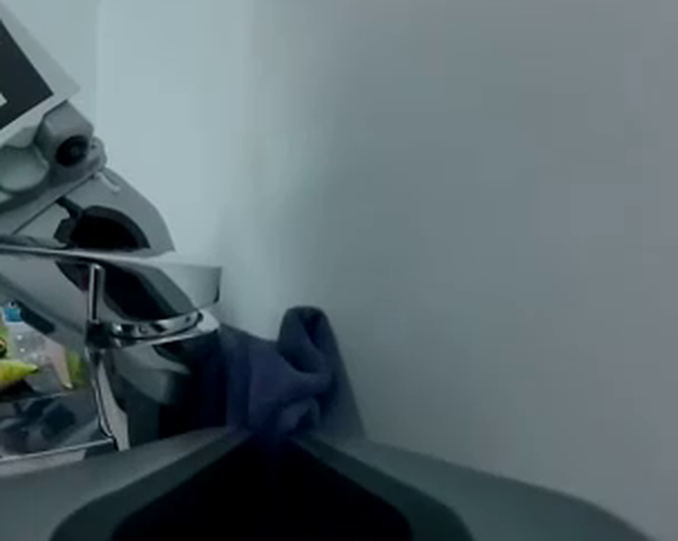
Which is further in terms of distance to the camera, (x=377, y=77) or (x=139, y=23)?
(x=139, y=23)

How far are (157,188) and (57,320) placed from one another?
0.182 meters

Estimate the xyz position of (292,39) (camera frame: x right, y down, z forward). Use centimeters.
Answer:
(-1.7, -9.9, 12.7)

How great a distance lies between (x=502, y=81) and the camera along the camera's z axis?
7.9 cm

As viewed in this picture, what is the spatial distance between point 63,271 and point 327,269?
0.396ft

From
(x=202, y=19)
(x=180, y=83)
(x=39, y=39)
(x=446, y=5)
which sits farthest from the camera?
(x=39, y=39)

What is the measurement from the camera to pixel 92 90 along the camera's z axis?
17.64 inches

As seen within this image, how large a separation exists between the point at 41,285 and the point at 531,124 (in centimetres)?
18.3

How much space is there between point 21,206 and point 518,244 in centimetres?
18.8

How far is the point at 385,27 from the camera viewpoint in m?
0.098

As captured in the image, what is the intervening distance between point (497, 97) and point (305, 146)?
0.248 ft

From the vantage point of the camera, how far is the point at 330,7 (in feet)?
0.363

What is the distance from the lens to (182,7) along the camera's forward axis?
0.194m

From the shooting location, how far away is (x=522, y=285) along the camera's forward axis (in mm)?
85

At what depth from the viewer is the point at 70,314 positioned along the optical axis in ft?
0.387

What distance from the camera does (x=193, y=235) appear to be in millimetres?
221

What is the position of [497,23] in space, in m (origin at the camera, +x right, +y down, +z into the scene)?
(0.045, -0.064, 0.076)

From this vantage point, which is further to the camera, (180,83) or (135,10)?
(135,10)

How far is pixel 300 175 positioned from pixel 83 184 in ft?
0.382

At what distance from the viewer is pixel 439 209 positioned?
98 mm

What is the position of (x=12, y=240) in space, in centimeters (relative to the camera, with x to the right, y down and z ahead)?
(-13.7, -1.3, 10.2)

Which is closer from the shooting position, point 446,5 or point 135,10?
point 446,5

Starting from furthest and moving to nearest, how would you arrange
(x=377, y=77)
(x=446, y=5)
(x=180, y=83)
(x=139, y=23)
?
(x=139, y=23) > (x=180, y=83) > (x=377, y=77) > (x=446, y=5)
